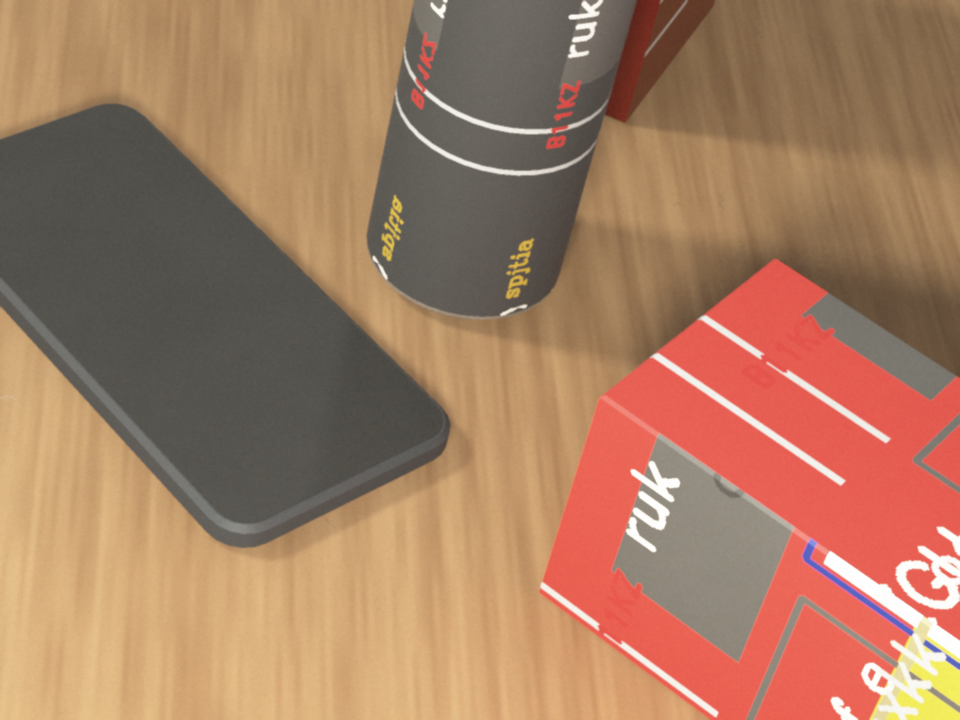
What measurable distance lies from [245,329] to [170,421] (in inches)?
1.52

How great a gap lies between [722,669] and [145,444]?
0.146 metres

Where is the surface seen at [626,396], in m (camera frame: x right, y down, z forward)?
(0.032, 0.008, 0.525)

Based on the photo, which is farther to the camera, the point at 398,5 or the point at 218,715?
the point at 398,5

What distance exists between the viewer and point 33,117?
0.660m

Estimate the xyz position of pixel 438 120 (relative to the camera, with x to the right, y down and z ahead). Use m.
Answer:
(-0.010, -0.059, 0.590)

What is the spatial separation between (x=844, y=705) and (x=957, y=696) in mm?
31

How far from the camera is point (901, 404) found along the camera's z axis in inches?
21.24

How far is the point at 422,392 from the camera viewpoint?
1.966 ft

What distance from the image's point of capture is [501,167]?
1.945ft

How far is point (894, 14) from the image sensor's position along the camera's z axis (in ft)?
2.545

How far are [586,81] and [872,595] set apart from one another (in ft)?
0.502

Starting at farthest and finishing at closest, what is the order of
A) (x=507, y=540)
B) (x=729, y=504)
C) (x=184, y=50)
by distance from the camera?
(x=184, y=50), (x=507, y=540), (x=729, y=504)

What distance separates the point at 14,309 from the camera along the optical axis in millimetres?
598

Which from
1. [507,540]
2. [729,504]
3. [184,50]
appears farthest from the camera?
[184,50]

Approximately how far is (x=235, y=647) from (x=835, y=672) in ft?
0.439

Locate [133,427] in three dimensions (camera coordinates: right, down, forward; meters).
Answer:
(-0.083, 0.016, 0.574)

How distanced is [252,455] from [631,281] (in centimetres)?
13.5

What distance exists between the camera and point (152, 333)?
597 millimetres

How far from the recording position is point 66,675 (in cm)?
52.7

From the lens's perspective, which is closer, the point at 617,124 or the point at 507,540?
the point at 507,540

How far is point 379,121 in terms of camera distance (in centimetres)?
68.7

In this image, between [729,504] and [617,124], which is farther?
[617,124]
